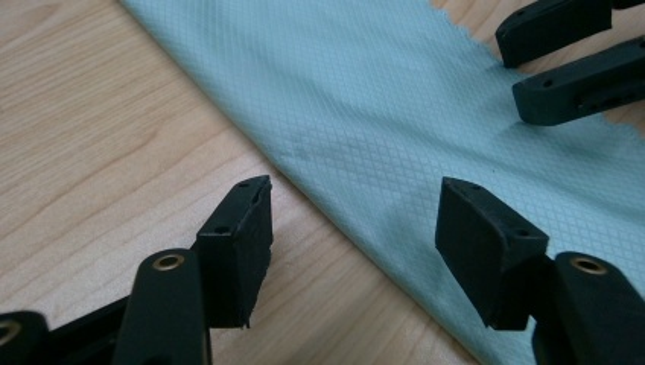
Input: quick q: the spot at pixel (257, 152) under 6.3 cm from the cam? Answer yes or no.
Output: No
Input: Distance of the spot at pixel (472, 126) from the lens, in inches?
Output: 5.5 in
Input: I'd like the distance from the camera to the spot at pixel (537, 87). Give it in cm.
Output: 12.1 cm
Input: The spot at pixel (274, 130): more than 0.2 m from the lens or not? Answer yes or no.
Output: No
